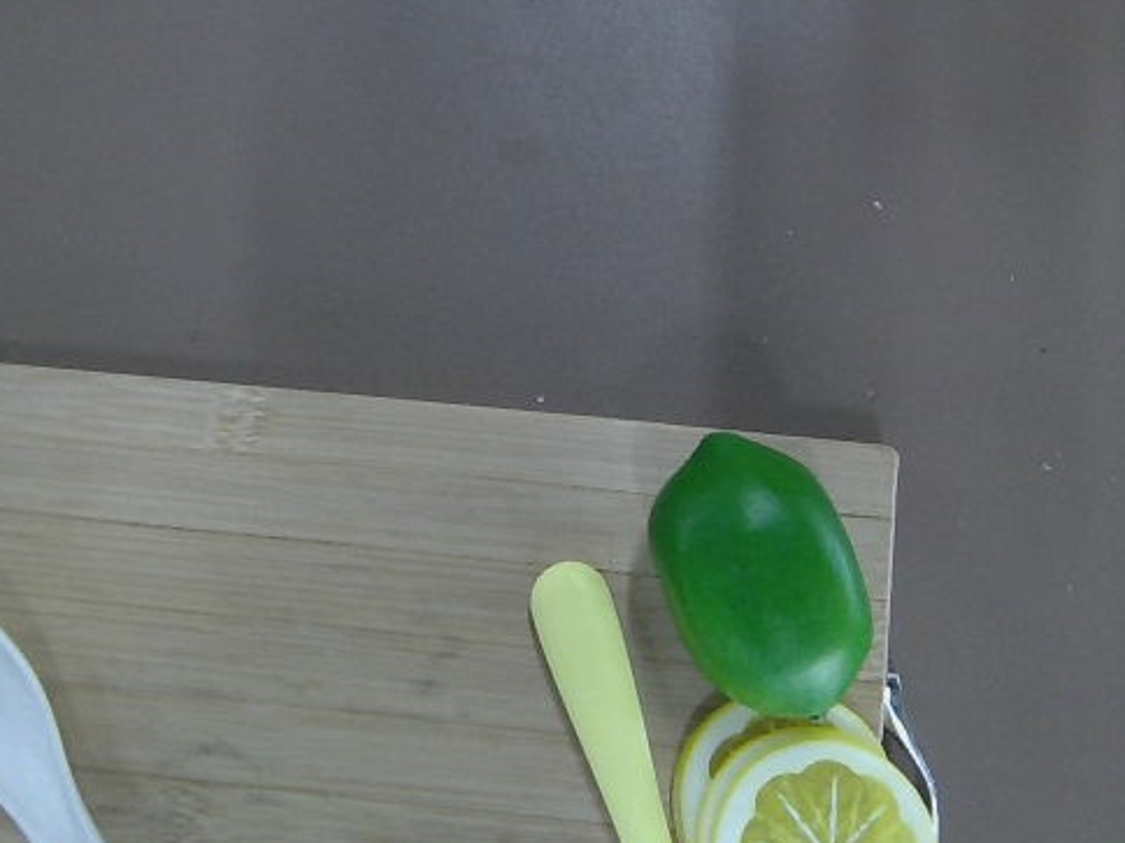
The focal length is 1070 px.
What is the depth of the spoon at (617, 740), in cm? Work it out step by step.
Physical size ≈ 1.7 cm
Edge pixels: (584, 752), (643, 732)
Size in the image = √((643 − 584)² + (752 − 732)²) = 62 px
Depth = focal length × physical size / size in the image = 1070 × 1.7 / 62 = 29.3 cm
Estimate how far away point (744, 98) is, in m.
0.331
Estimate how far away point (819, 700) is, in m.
0.257
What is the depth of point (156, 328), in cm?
32.6
